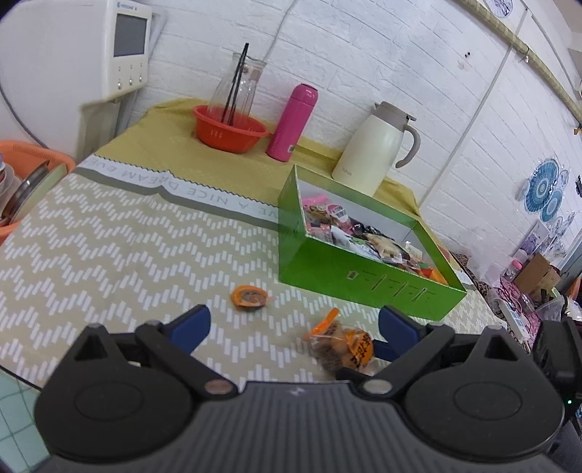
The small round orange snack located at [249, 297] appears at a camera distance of 25.2 cm.
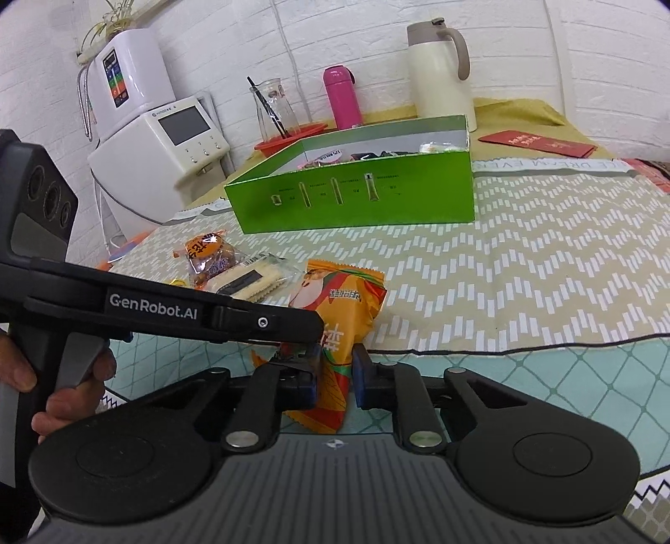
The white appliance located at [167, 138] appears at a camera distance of 66.8 cm.
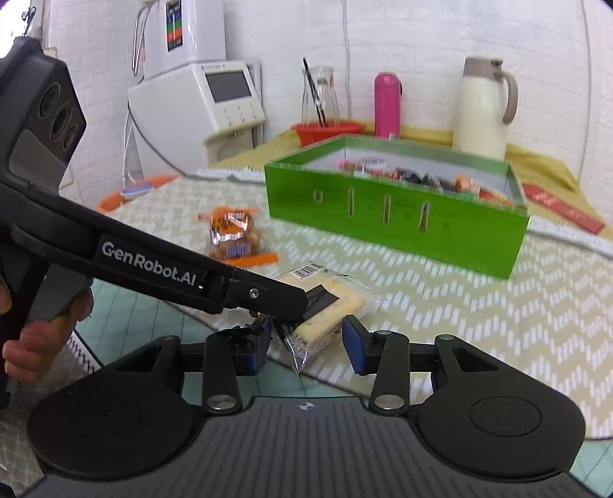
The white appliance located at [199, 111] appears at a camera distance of 65.9 cm.
